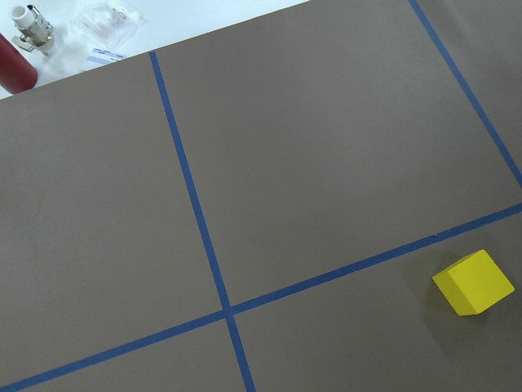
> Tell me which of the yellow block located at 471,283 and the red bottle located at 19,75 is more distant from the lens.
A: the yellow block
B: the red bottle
B
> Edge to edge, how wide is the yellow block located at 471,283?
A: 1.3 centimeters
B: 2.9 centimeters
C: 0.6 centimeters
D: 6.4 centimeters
D
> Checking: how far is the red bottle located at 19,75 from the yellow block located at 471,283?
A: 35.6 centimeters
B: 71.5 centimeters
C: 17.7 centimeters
B
